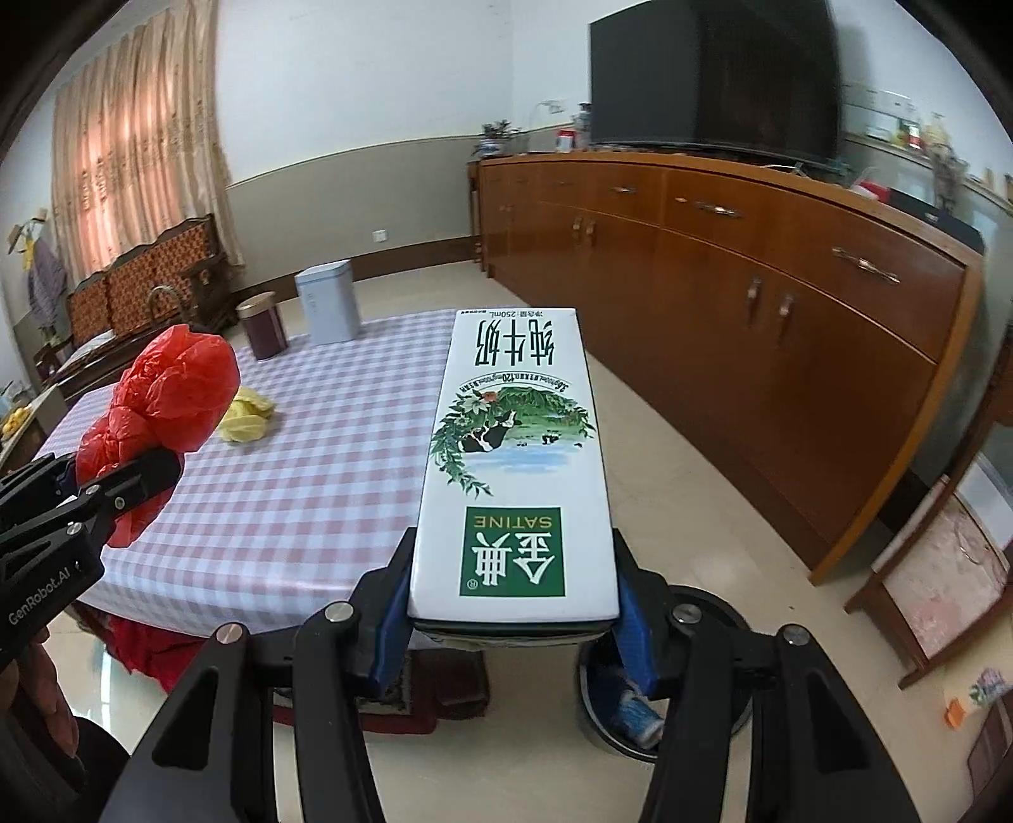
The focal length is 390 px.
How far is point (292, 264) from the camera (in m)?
2.215
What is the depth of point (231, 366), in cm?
14.0
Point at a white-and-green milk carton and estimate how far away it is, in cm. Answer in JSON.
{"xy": [515, 561], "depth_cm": 9.2}
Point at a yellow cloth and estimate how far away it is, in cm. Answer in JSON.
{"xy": [244, 421], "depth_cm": 35.8}
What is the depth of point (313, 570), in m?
0.252
